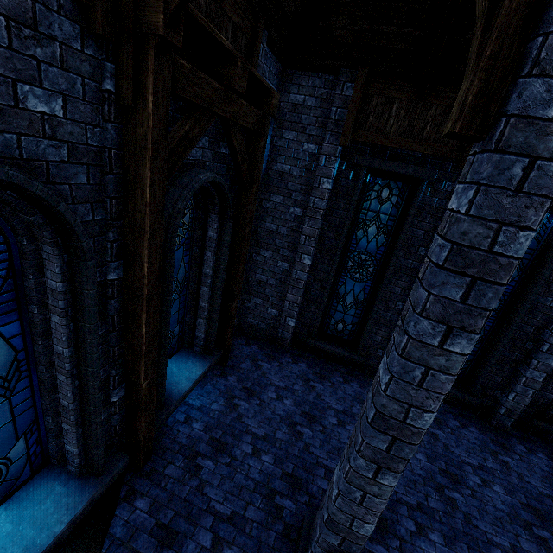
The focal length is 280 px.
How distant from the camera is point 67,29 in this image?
218 cm

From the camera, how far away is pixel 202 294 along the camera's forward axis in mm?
5918

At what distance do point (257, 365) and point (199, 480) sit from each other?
318 centimetres

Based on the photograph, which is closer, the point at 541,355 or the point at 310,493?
the point at 310,493

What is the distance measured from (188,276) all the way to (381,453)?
4.57 meters

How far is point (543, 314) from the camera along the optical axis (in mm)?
6277

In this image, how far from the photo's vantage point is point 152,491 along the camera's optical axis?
4.35 m

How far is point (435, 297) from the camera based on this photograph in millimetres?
2123

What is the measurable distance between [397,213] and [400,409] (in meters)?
5.44

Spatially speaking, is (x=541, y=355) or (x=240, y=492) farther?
(x=541, y=355)

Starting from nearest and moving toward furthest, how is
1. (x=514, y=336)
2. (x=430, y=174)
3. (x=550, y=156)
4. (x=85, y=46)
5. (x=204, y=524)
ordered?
(x=550, y=156), (x=85, y=46), (x=204, y=524), (x=430, y=174), (x=514, y=336)

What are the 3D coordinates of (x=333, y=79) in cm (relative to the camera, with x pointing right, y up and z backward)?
(123, 428, -599)

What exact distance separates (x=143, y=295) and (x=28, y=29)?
7.99ft

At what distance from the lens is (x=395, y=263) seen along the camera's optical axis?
22.5 ft

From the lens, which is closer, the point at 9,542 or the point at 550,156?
the point at 550,156

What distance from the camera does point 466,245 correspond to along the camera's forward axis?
1955 millimetres

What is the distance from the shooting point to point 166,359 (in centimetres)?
459

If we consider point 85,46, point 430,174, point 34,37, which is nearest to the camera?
point 34,37

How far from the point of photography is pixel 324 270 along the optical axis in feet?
24.8

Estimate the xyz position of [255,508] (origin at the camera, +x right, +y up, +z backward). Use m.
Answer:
(-0.34, -3.71, -4.42)

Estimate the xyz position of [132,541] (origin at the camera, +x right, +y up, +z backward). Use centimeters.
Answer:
(-196, -361, -377)

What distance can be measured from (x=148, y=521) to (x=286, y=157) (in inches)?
289

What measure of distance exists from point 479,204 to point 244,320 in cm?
737
